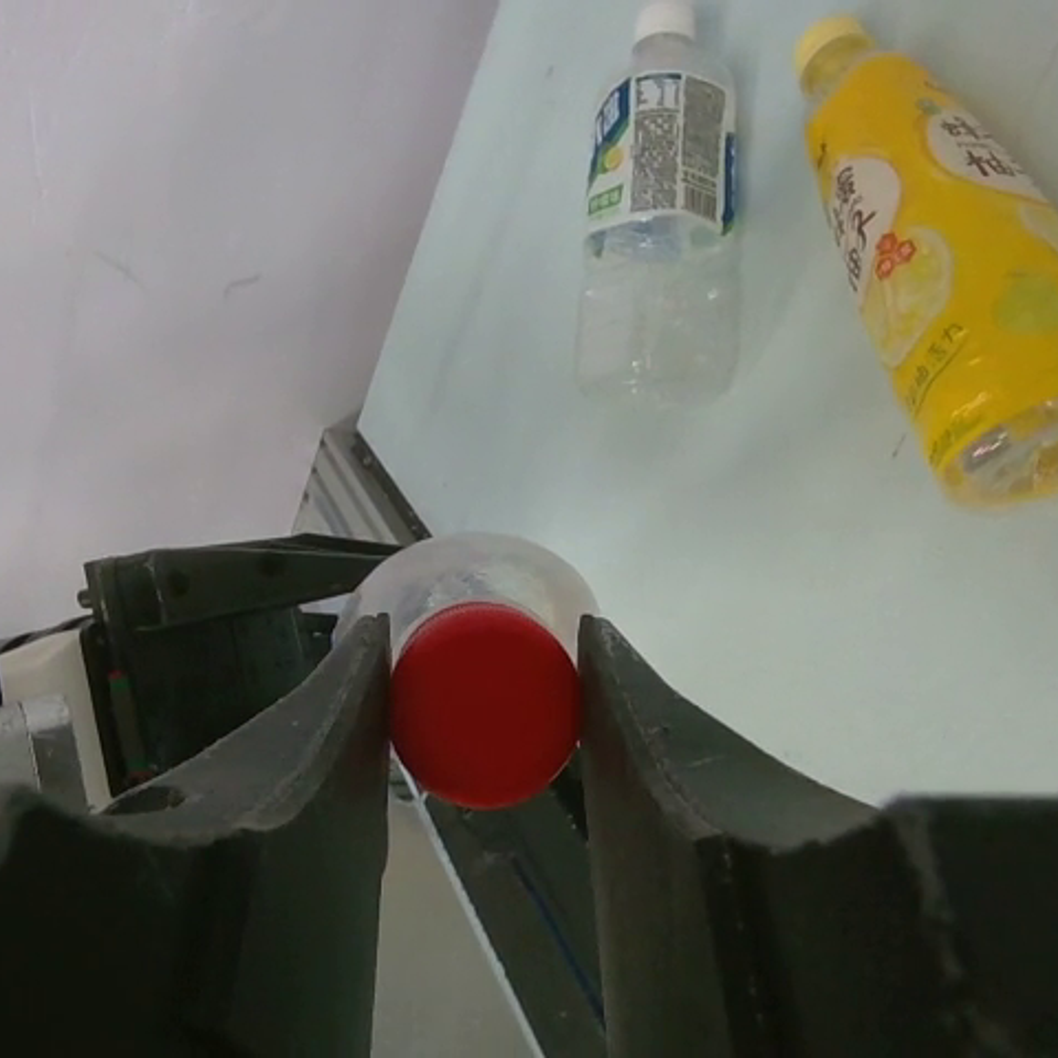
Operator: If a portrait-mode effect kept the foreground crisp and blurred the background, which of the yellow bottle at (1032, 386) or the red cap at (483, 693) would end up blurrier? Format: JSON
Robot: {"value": "the yellow bottle"}
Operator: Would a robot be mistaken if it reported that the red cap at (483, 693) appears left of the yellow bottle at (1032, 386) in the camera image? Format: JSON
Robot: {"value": "no"}
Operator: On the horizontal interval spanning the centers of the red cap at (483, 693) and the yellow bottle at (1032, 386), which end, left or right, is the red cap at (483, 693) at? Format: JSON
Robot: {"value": "left"}
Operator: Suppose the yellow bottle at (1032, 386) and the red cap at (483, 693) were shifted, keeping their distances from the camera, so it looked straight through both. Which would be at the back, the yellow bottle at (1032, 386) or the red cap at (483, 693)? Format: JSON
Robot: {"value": "the yellow bottle"}
